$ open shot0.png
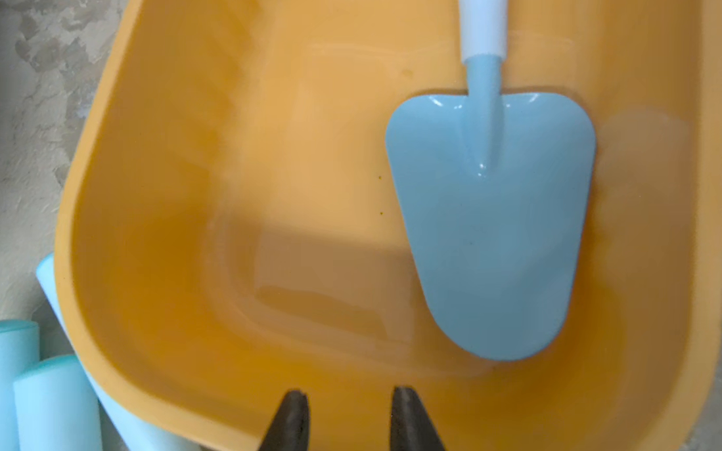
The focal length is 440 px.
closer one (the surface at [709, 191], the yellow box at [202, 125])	surface at [709, 191]
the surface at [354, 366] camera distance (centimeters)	16.5
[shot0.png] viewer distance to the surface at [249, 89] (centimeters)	18.7
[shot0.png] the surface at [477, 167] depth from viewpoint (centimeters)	16.3
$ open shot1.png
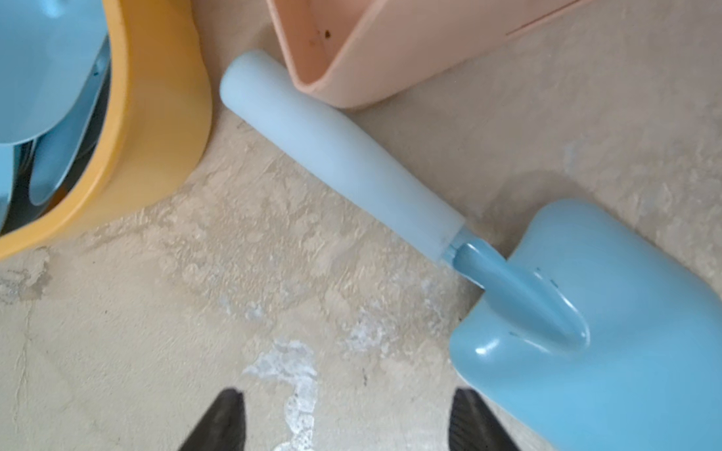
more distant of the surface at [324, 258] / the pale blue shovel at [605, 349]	surface at [324, 258]
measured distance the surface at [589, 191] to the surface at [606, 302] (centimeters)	3.7
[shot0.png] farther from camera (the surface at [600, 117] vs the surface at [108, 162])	surface at [600, 117]
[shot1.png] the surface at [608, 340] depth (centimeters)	14.1
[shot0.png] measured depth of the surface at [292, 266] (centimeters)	17.5
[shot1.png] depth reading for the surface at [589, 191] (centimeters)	15.6
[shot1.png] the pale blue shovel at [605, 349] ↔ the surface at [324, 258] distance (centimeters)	10.1
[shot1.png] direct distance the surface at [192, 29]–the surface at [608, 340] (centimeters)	18.6
